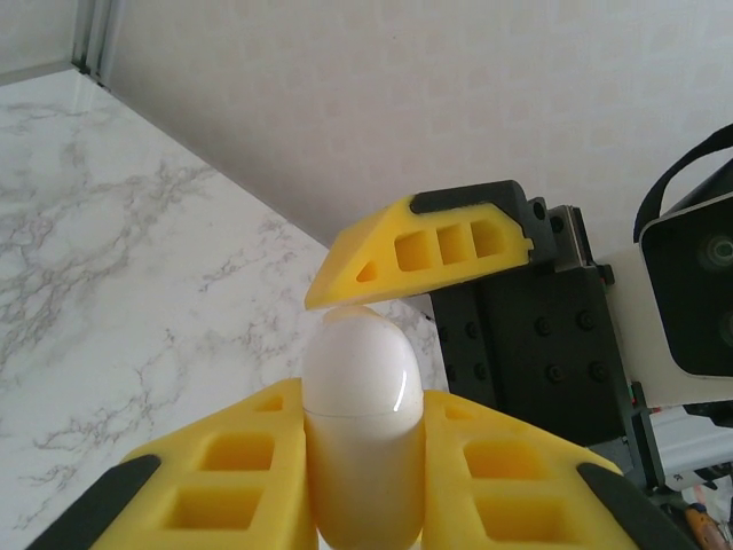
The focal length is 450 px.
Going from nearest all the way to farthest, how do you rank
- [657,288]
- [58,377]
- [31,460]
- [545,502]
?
[545,502] → [657,288] → [31,460] → [58,377]

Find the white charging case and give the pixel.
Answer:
[357, 390]

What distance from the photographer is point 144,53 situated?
0.67 m

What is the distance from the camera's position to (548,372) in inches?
5.92

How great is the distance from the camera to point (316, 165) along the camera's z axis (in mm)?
691

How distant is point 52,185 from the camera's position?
49.0 centimetres

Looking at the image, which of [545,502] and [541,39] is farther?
[541,39]

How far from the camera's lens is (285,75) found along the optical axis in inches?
24.62

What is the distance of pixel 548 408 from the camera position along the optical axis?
151 millimetres

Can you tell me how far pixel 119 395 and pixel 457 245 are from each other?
378 mm

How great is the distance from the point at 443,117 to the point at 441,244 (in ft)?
1.70

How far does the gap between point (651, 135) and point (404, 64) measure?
314mm

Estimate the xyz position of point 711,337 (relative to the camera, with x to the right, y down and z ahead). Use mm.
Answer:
(92, 17, 117)

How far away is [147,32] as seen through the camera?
0.65m

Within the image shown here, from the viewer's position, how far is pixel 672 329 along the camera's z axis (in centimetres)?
12.7

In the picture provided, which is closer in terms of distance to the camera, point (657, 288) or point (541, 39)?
point (657, 288)

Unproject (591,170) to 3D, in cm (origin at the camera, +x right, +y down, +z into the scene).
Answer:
(29.8, -13.6, 58.1)

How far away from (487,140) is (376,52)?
7.27 inches
